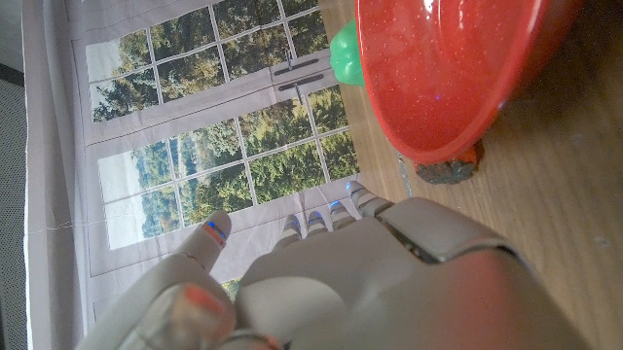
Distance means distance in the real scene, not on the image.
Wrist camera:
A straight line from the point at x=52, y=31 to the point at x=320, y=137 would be 33.7 inches long.
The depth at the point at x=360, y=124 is 18.0 inches.
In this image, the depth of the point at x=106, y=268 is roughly 21.8 inches.
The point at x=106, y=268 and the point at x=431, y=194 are 29.3 inches apart.
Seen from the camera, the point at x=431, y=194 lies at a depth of 9.3 inches.
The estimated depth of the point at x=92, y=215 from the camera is 22.6 inches.
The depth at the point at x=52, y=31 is 25.6 inches.
